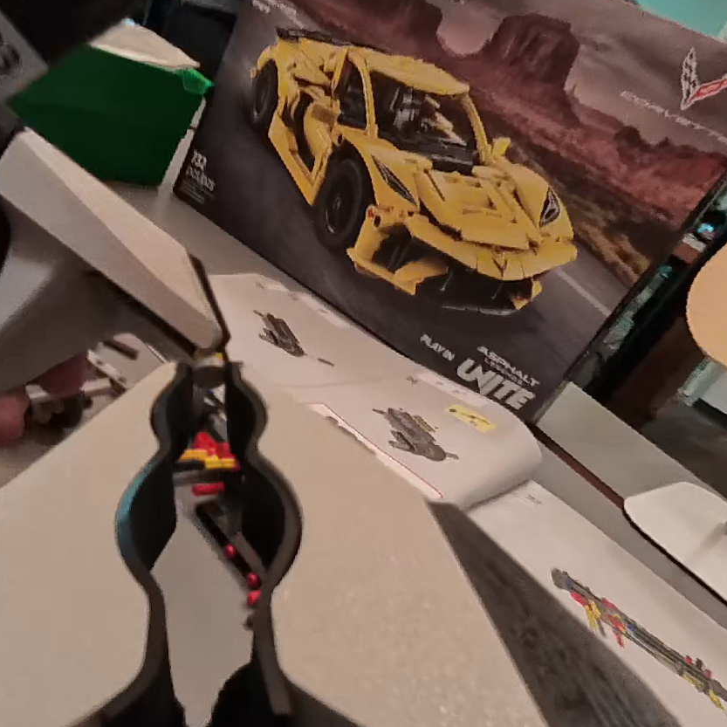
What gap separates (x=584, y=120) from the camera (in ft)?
1.70

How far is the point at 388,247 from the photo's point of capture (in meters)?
0.58

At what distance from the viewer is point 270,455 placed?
10.3cm

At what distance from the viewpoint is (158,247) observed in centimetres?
15.1

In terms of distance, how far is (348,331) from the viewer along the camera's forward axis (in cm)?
56.9

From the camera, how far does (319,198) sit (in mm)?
602

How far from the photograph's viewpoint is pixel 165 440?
10.6 cm

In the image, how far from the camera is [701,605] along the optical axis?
18.41 inches

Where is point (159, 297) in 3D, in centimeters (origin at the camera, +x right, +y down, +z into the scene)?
(-4.5, -1.3, 14.5)

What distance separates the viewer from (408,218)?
573 millimetres
